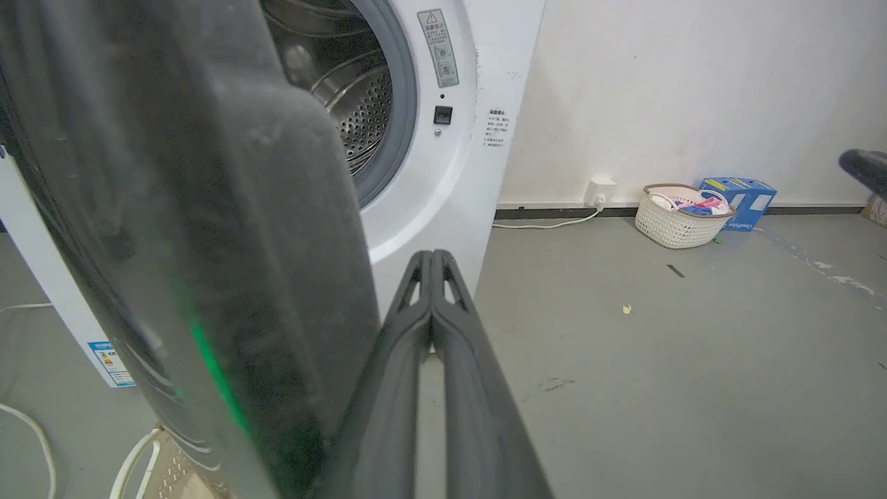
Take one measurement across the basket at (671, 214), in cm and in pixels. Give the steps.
Real size ≈ 29.3 cm
Edges: (639, 207), (723, 226)
Size in pixels = √((723 - 639)² + (226 - 207)²) = 86 px
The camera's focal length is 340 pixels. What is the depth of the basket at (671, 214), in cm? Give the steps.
Distance from the camera = focal length × real size / size in pixels = 340 × 29.3 / 86 = 115.8 cm
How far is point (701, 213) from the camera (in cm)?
111.2
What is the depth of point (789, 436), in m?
0.626
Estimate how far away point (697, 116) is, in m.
1.139
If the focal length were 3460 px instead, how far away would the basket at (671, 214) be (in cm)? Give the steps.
Distance from the camera = focal length × real size / size in pixels = 3460 × 29.3 / 86 = 1178.8 cm
